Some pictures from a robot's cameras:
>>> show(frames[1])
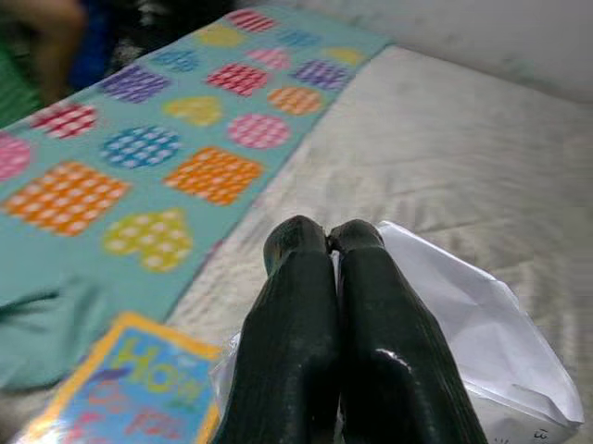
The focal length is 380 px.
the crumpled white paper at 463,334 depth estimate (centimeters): 10.1
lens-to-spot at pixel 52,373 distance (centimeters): 40.7
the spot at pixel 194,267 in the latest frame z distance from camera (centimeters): 53.3
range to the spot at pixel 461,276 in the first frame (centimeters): 11.3
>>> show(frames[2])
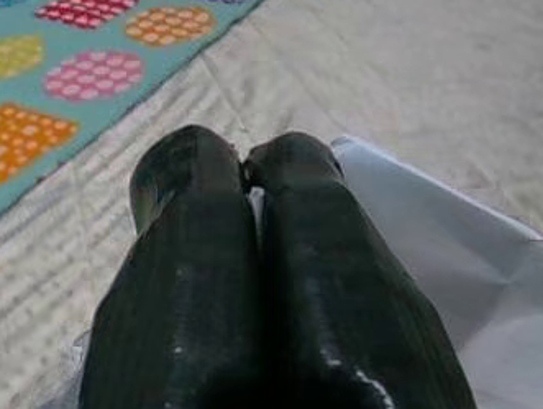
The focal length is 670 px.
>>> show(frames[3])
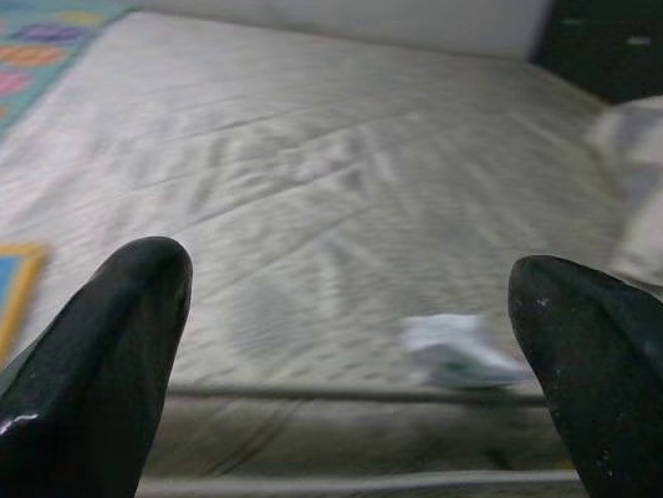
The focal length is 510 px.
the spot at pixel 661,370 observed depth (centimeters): 6.3
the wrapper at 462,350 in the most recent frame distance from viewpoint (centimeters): 39.8
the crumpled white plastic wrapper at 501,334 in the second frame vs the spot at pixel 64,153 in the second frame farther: spot at pixel 64,153 in the second frame
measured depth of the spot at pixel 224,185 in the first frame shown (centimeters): 66.2
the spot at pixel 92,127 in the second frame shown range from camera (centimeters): 72.9
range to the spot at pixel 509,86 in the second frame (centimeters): 79.6
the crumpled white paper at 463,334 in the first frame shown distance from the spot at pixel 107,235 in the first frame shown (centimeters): 55.4
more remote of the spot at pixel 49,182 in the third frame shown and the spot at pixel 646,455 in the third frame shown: spot at pixel 49,182 in the third frame shown
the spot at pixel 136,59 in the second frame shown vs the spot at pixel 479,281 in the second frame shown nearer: spot at pixel 479,281 in the second frame shown
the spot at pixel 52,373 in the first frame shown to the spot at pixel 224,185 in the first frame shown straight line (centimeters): 36.7
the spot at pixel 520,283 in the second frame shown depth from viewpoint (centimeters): 12.0
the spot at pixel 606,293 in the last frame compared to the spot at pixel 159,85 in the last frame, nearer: spot at pixel 606,293 in the last frame
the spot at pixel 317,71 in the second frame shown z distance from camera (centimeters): 82.5
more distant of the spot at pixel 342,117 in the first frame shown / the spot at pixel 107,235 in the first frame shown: spot at pixel 342,117 in the first frame shown
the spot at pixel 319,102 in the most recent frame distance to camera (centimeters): 93.9
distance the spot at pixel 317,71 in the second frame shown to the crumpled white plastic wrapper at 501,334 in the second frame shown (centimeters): 73.4
